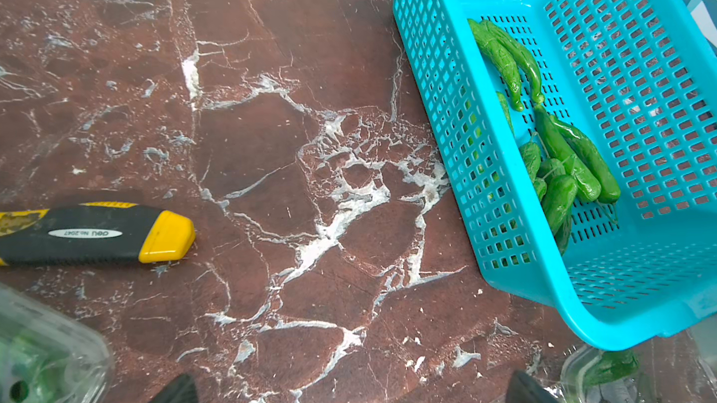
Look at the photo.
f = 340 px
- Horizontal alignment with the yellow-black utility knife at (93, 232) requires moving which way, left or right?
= left
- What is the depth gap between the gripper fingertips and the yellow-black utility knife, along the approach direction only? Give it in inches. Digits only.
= 4.3
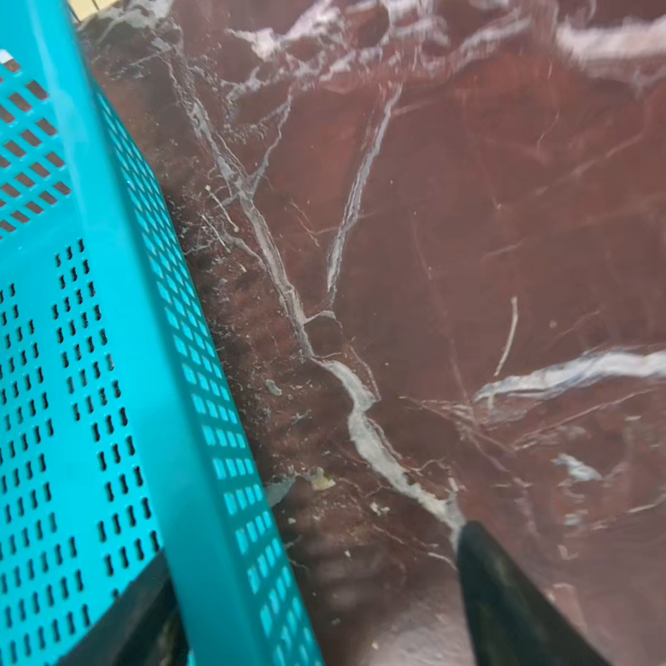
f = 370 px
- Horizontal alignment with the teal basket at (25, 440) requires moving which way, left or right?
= left
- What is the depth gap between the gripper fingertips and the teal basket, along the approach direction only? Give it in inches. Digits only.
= 3.8
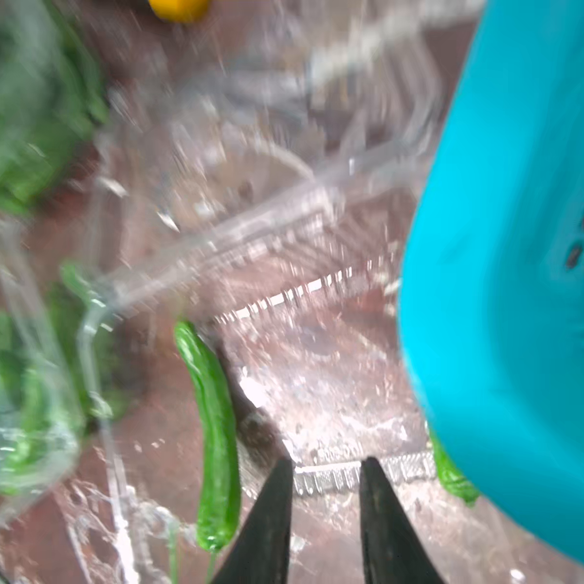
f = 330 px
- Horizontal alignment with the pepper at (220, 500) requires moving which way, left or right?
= left
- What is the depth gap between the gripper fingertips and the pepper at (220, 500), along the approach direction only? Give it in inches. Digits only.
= 1.4
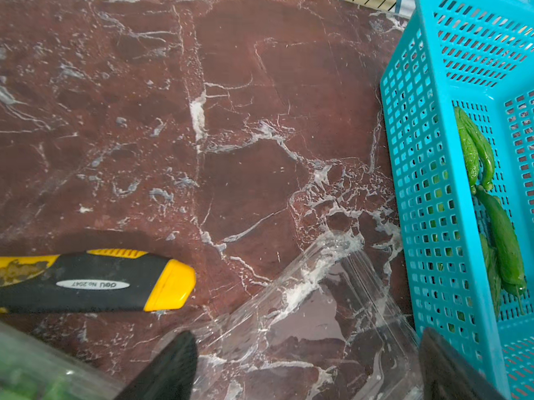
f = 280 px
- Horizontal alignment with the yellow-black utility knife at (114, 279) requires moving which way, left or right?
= left
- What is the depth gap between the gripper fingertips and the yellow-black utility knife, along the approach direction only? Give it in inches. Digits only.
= 2.6
